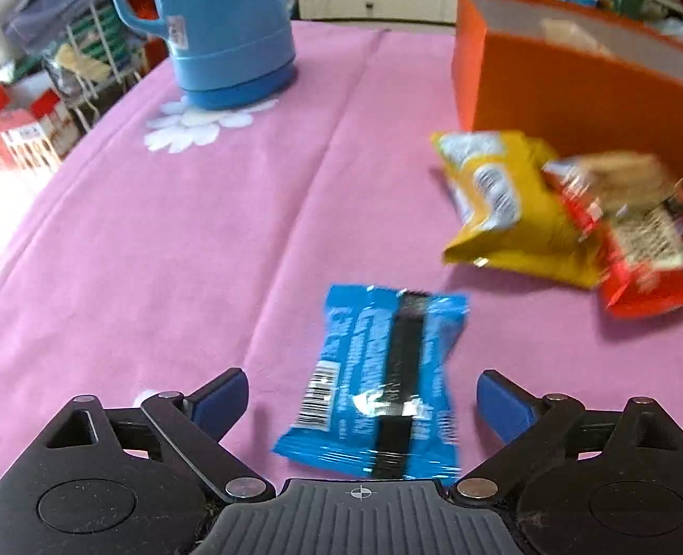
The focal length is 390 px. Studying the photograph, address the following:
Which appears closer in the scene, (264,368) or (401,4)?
(264,368)

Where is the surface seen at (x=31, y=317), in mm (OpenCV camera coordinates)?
(-228, 28, 221)

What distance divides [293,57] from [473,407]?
35.4 centimetres

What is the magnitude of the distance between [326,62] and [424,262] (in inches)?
11.75

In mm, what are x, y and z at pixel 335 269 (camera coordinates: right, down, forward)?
(-3, -5, 220)

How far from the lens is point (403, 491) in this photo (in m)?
0.06

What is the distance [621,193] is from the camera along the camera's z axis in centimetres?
17.7

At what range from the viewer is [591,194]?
17.5 centimetres

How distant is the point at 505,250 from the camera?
18.4 cm

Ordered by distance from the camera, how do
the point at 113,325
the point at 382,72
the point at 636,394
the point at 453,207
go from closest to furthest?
the point at 636,394
the point at 113,325
the point at 453,207
the point at 382,72

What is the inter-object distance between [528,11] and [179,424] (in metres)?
0.41

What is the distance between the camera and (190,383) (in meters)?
0.18

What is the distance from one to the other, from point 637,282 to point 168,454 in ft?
0.71

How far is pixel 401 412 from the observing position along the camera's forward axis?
14.3 cm

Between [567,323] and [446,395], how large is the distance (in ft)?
0.29

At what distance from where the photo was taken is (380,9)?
1.26 meters

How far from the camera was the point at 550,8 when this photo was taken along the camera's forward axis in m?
0.27

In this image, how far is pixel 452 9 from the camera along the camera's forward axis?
1196 millimetres

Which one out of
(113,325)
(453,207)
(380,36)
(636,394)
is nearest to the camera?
(636,394)

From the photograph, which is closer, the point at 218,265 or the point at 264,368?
the point at 264,368

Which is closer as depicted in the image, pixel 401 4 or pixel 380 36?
pixel 380 36

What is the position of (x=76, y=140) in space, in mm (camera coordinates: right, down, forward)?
(-965, -492, 1121)

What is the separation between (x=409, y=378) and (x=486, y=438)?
48mm
